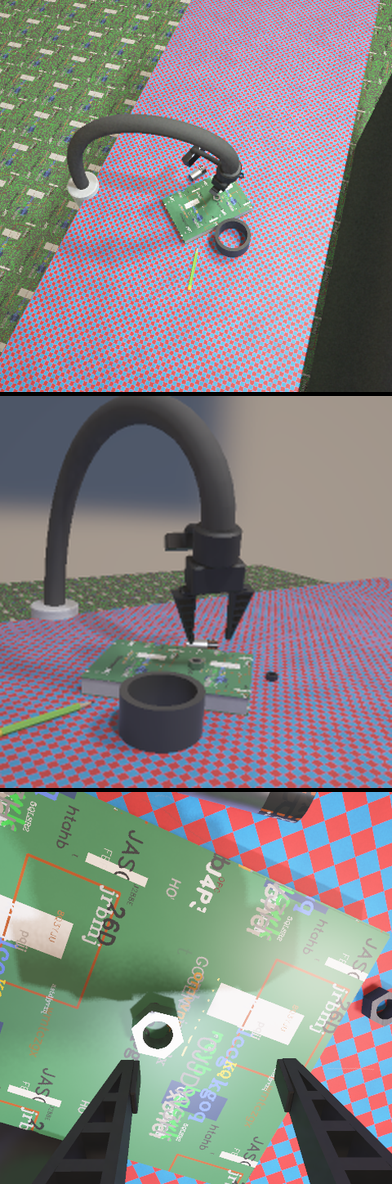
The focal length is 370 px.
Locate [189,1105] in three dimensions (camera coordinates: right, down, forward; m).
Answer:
(-0.003, 0.055, 0.175)

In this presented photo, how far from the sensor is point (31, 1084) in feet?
0.531

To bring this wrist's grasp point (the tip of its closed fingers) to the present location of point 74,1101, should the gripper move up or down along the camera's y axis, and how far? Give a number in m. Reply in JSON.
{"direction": "down", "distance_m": 0.025}

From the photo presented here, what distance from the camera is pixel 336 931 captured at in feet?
0.519

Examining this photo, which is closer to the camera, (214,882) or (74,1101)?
(214,882)

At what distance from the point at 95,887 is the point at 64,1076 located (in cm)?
8.4

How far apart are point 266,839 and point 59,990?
0.366ft

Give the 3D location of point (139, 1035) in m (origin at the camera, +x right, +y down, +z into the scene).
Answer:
(-0.023, 0.020, 0.150)

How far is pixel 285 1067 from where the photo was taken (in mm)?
121

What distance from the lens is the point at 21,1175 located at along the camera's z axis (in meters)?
0.154

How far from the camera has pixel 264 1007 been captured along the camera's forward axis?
0.165m

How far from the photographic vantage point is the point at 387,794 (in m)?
0.167

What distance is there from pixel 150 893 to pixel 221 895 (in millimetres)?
28

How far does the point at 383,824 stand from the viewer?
17.1 centimetres

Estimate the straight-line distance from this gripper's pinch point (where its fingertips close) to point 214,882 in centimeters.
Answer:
7.2

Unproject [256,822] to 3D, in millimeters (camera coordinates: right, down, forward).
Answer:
(26, -72, 164)

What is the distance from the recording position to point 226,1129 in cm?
18.2

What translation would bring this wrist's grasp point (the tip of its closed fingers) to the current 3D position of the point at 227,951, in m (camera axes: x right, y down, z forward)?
(0.009, -0.043, 0.029)

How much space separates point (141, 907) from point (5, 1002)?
2.72 inches

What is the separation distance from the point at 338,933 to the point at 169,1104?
0.349 ft

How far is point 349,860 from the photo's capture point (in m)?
0.174

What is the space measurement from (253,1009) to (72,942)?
81mm
